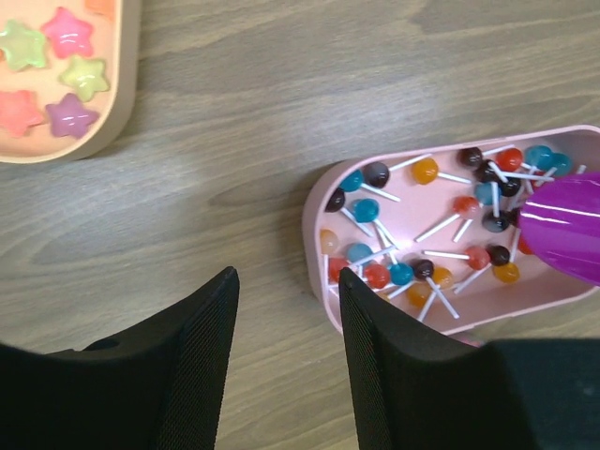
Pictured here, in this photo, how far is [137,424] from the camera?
62 mm

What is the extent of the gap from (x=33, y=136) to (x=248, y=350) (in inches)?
6.33

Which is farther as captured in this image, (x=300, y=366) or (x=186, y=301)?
(x=300, y=366)

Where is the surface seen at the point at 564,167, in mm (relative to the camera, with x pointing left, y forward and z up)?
(-165, 229, 39)

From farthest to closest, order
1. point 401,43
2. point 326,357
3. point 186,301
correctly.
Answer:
point 326,357 > point 401,43 > point 186,301

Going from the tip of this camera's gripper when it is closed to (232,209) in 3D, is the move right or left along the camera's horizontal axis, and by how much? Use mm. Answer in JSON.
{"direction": "left", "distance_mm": 33}

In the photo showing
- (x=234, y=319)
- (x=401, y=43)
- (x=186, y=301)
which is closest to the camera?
(x=186, y=301)

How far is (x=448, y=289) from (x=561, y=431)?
8.92 inches

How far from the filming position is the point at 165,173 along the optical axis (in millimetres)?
196

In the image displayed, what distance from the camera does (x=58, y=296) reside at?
0.194 metres

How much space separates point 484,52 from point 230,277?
20.9 centimetres

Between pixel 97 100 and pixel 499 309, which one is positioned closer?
pixel 97 100

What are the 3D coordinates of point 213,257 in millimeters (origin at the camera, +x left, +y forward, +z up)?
(51, 209, -16)

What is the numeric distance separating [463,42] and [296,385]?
0.237 meters

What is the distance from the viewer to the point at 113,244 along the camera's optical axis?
19.6cm

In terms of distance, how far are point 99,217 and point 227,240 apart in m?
0.068

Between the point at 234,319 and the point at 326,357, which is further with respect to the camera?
the point at 326,357

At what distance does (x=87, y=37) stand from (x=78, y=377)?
0.604 ft

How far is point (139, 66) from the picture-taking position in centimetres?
18.5

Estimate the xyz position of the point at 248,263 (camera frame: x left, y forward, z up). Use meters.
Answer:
(0.031, 0.214, -0.020)

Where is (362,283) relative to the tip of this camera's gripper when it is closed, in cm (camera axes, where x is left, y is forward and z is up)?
(-2.6, -2.6, 0.1)

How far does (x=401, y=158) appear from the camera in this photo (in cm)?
21.9

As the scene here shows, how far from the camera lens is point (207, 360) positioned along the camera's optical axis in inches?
3.97

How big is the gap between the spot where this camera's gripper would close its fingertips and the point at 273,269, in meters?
0.070

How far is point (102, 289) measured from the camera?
0.199 metres

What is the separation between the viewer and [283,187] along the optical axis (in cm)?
21.1

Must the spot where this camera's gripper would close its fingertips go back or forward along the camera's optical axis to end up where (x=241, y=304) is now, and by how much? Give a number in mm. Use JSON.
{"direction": "forward", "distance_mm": 68}
